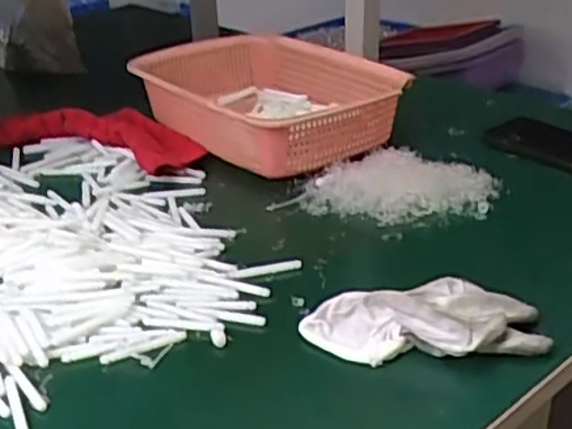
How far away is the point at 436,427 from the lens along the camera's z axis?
43.5 centimetres

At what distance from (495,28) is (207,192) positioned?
122.3cm

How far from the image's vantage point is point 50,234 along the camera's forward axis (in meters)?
0.63

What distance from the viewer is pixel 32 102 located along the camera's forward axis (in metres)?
1.09

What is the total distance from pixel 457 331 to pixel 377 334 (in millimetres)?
53

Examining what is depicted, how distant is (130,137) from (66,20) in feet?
1.09

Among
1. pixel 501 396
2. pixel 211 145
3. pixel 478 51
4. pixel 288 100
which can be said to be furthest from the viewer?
pixel 478 51

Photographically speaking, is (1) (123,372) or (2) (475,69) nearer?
(1) (123,372)

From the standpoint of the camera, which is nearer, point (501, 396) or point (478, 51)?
point (501, 396)

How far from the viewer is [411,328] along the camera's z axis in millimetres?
487

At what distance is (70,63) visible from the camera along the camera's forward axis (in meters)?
1.03

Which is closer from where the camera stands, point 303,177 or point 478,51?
point 303,177

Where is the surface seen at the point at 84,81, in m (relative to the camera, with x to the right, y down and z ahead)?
(-0.285, -0.188, 1.067)

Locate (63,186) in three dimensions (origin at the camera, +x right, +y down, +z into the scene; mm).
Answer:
(-216, -27, 734)

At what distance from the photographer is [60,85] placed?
3.491 ft

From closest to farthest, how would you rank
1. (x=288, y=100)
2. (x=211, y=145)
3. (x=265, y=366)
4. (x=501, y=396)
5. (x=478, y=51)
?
1. (x=501, y=396)
2. (x=265, y=366)
3. (x=211, y=145)
4. (x=288, y=100)
5. (x=478, y=51)

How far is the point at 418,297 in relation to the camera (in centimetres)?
50.2

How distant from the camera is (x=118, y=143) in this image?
79.1 cm

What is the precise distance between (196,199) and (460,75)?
1.14 m

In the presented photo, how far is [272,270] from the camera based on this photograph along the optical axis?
58.7 centimetres

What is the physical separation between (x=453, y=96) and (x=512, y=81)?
0.99 meters

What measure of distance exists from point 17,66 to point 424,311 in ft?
2.59

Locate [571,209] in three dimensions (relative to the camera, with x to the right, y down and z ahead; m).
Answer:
(0.255, -0.004, 0.669)
